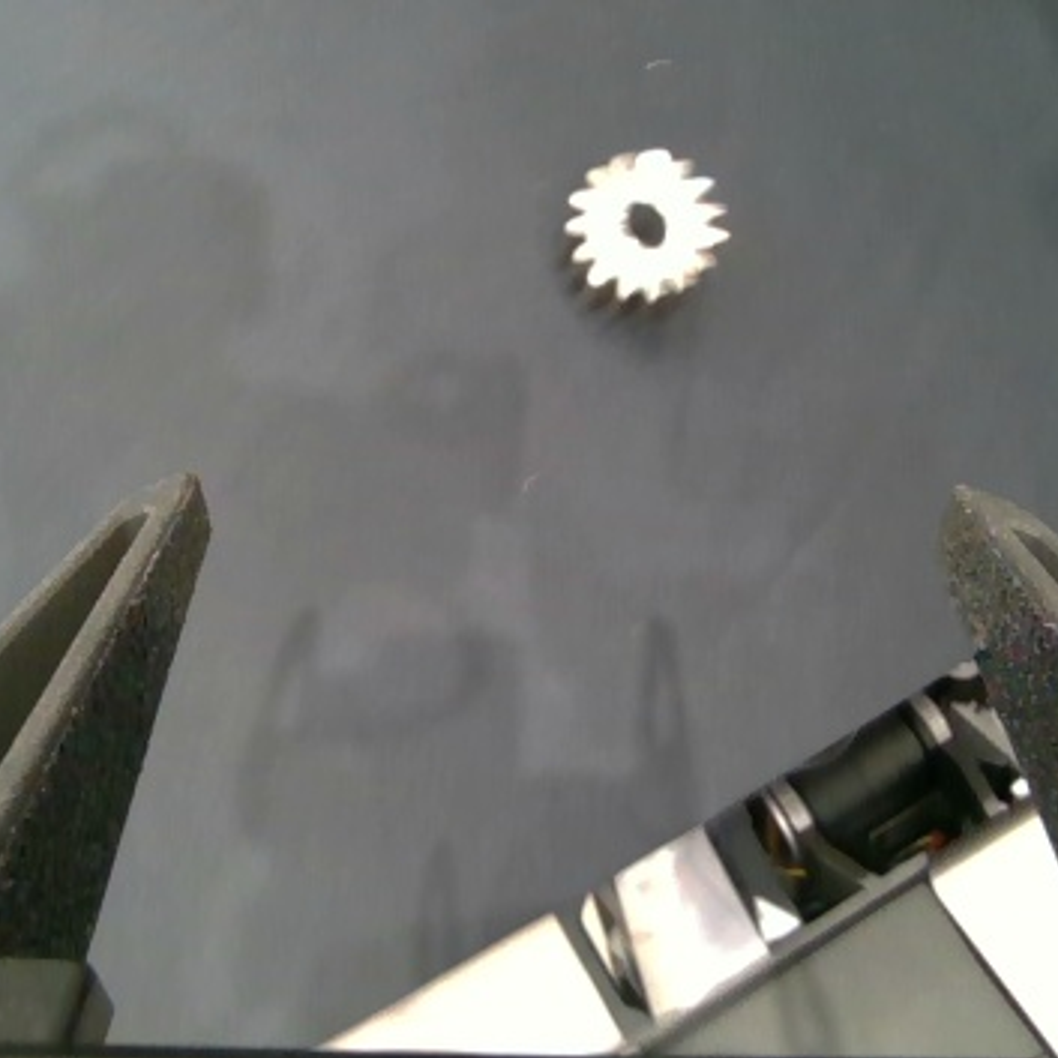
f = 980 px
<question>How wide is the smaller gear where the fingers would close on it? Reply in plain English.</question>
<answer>Maybe 4.2 centimeters.</answer>
